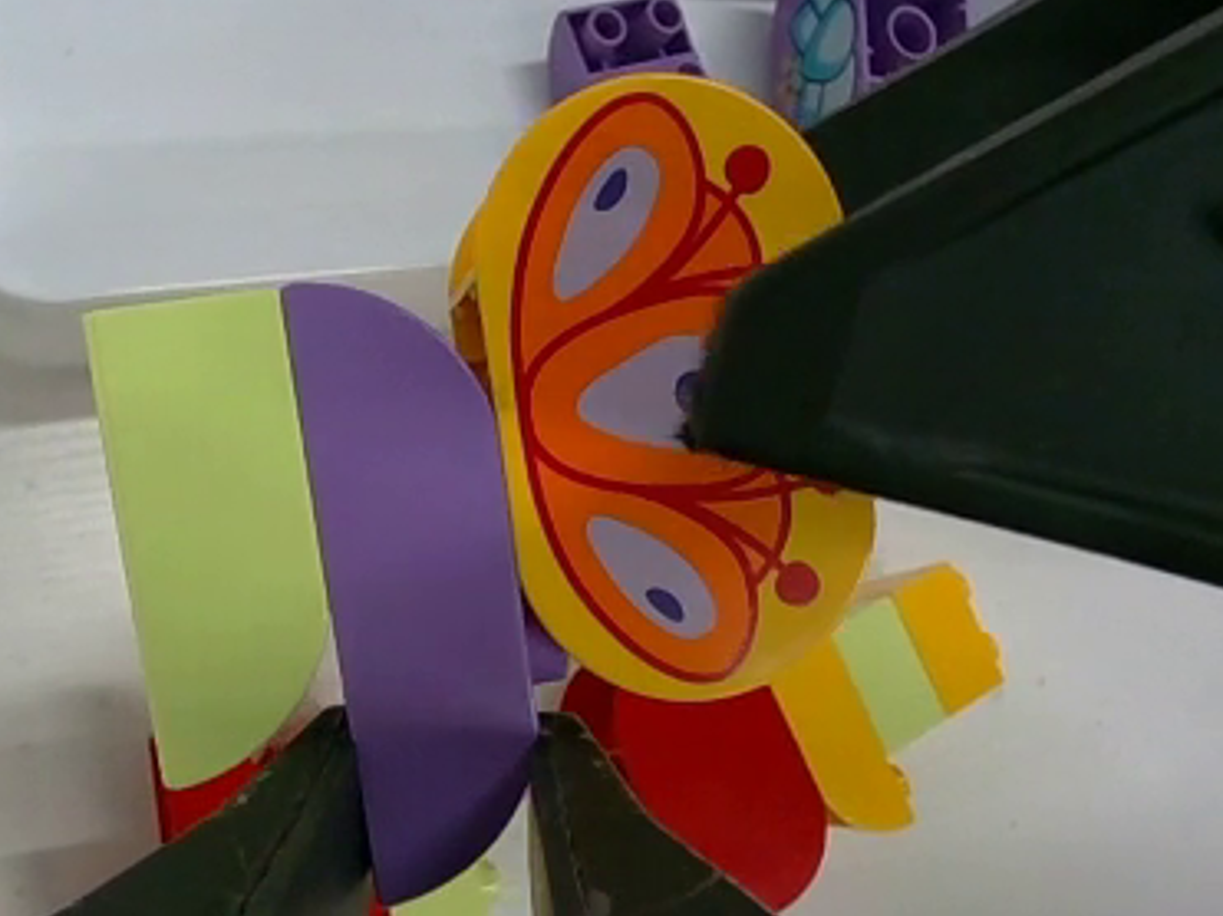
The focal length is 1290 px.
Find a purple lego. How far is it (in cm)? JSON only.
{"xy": [627, 34], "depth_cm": 30.0}
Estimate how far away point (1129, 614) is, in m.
0.353
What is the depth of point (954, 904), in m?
0.322
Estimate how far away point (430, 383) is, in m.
0.129
